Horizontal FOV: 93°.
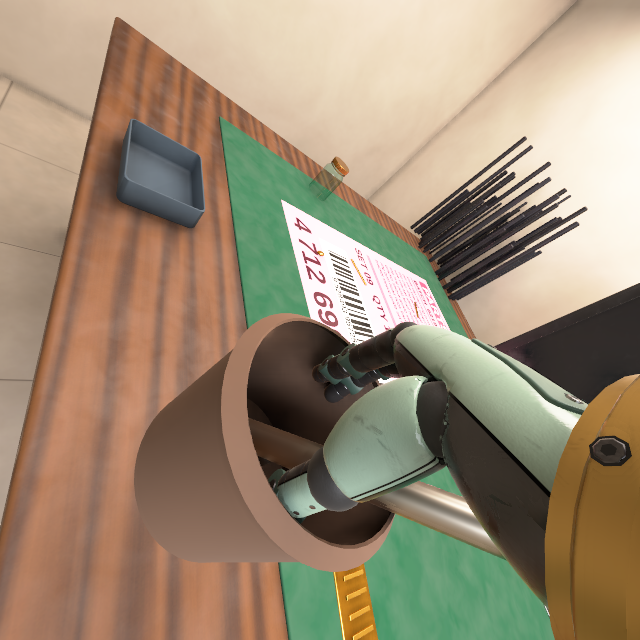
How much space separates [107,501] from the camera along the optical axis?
27.0cm

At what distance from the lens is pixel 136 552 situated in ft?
0.875

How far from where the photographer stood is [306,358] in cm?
19.1

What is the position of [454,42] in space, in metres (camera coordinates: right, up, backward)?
(0.670, 1.381, -1.494)

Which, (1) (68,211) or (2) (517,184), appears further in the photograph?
(2) (517,184)

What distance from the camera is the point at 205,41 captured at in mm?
1280

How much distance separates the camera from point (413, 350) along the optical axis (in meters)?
0.095

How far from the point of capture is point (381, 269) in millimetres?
1001

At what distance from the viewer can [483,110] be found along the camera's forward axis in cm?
170.5

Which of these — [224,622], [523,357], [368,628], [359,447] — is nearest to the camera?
[359,447]

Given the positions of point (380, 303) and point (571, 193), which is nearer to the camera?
point (380, 303)

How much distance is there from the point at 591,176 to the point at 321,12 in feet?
4.463

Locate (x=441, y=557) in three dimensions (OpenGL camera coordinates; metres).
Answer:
(0.209, -0.409, -0.517)

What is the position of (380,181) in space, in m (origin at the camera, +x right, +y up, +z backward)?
(0.428, 0.979, -2.121)

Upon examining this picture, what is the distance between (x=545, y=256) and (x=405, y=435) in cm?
167.2

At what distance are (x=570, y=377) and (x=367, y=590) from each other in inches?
38.58

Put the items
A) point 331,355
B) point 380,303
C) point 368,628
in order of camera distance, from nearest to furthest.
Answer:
1. point 331,355
2. point 368,628
3. point 380,303

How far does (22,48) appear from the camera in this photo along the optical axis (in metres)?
1.176

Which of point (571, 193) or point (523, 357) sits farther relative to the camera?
point (571, 193)

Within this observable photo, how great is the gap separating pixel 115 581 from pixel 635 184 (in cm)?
187.0

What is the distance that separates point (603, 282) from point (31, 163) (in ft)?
7.463

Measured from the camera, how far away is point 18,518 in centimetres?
23.1

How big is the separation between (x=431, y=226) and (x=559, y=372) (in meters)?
0.974
